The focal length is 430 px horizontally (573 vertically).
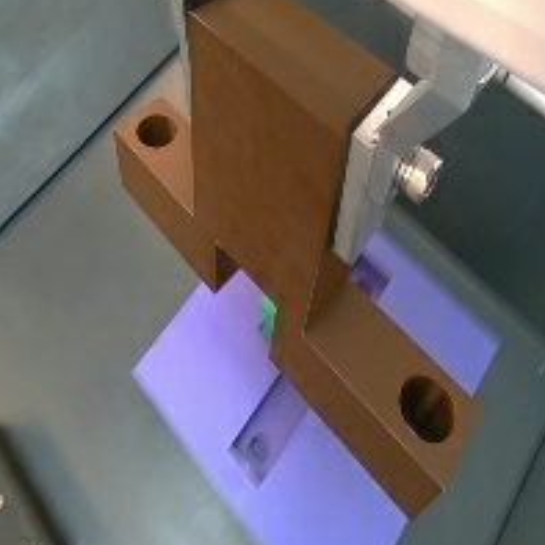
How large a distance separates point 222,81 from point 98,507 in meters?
0.370

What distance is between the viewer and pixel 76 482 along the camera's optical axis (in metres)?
0.405

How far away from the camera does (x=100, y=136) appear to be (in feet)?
1.724

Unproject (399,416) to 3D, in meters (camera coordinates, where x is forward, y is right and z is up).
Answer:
(0.152, 0.044, -0.037)

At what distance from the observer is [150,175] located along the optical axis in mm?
195

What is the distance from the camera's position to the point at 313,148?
11.5 centimetres

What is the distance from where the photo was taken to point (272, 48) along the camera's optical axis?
0.123m

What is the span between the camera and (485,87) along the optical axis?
0.373m

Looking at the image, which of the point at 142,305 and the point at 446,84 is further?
the point at 142,305

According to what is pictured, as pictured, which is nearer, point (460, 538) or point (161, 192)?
point (161, 192)

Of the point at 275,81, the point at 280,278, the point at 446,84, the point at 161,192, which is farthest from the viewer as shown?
the point at 161,192

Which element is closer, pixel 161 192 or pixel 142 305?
pixel 161 192

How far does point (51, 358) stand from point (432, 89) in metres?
0.448

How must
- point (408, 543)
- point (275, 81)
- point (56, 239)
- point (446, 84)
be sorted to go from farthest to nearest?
1. point (56, 239)
2. point (408, 543)
3. point (275, 81)
4. point (446, 84)

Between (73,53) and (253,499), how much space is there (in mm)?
429

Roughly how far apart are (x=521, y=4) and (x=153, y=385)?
0.360 m

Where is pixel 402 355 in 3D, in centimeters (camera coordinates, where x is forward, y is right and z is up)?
(16.4, 4.8, -2.3)

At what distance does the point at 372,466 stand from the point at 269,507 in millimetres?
204

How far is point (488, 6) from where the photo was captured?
66 mm

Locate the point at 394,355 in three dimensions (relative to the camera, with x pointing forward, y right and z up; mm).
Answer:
(164, 45, -23)

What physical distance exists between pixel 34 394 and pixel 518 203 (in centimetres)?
48.7

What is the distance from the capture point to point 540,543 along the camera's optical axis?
1.192 ft

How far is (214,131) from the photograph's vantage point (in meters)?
0.144
